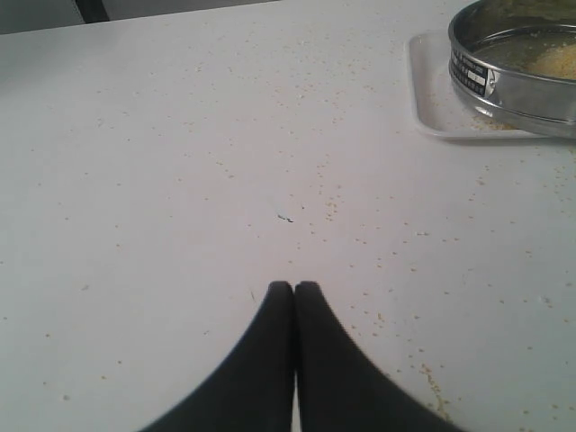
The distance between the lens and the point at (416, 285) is 27cm.
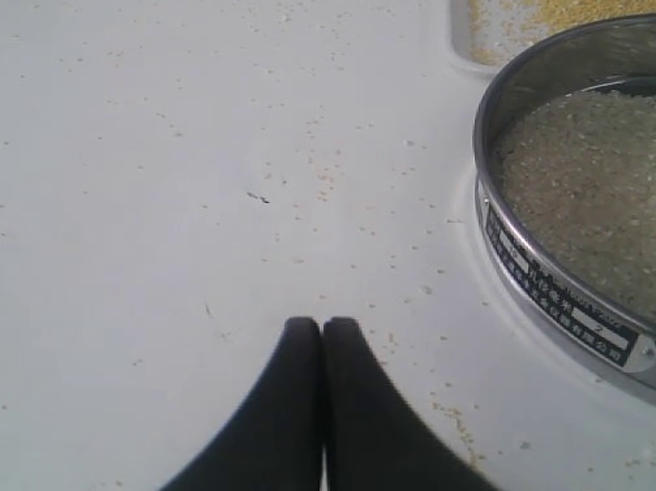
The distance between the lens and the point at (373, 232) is 31cm.
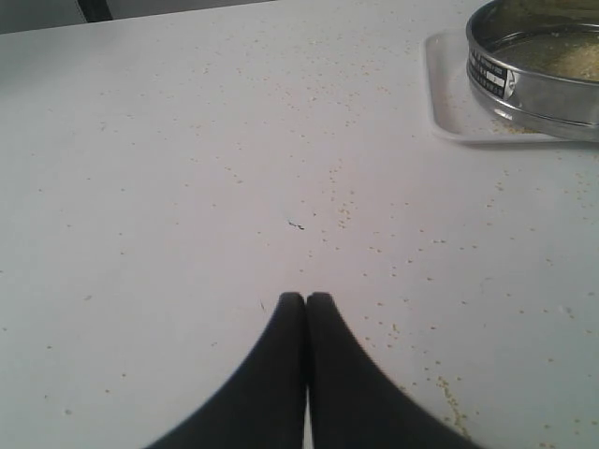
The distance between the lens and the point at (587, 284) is 27cm.
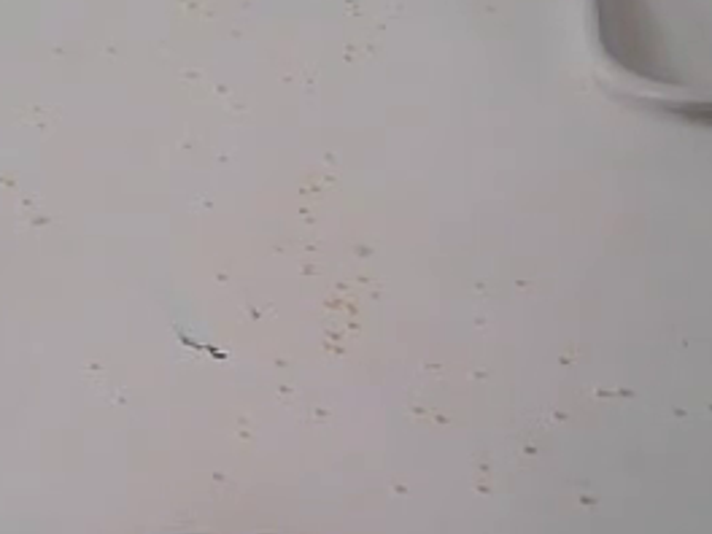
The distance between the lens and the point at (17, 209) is 37cm.
